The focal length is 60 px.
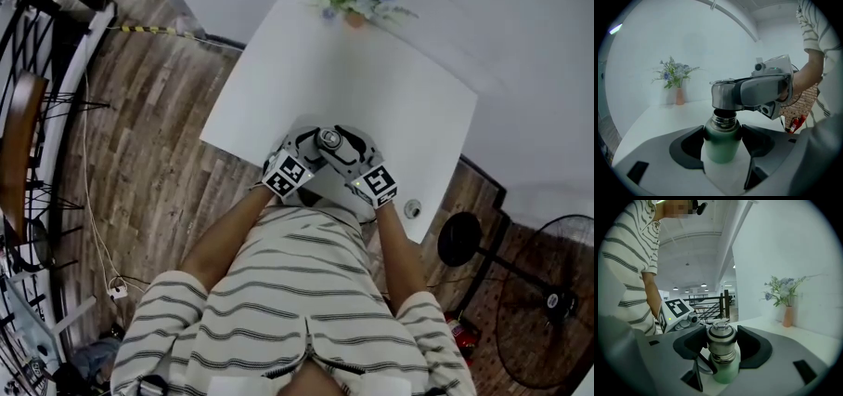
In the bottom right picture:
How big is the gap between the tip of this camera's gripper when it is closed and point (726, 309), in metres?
2.23

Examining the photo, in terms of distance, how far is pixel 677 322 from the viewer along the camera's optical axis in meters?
0.10

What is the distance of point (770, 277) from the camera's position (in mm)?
378

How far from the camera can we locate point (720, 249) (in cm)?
189.6

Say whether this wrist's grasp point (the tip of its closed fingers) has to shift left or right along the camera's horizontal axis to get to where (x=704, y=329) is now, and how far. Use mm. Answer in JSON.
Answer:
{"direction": "left", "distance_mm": 22}

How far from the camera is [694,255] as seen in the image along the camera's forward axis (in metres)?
2.65

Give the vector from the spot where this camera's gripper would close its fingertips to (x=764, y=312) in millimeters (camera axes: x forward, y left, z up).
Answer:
(351, -419, -85)

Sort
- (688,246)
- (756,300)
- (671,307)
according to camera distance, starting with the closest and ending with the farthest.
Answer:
(671,307) → (756,300) → (688,246)

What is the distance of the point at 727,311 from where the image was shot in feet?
7.47

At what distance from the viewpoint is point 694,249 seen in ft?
7.40

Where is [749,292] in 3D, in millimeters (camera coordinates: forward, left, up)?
(693, -371, 57)

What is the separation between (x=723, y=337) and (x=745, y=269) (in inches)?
34.29

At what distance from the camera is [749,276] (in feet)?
2.19

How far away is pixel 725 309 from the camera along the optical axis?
7.509 feet

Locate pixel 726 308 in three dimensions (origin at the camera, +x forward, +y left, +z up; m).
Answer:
(2.277, -0.227, -0.450)

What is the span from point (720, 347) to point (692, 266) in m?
4.33

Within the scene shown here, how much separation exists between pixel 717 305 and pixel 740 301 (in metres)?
1.68

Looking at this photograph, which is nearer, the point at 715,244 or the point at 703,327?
the point at 703,327

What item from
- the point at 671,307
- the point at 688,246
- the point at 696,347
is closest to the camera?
the point at 696,347

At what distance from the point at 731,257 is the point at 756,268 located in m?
1.31

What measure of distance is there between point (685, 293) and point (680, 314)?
5799 millimetres

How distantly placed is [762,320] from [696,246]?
355.2cm

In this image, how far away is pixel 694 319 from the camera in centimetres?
13.5

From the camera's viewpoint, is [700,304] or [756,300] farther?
[700,304]

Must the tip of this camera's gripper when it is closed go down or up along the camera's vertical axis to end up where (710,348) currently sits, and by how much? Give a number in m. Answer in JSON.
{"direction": "down", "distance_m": 0.043}

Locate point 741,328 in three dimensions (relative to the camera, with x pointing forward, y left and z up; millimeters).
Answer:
(88, -35, -54)

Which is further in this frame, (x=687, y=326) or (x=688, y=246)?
(x=688, y=246)
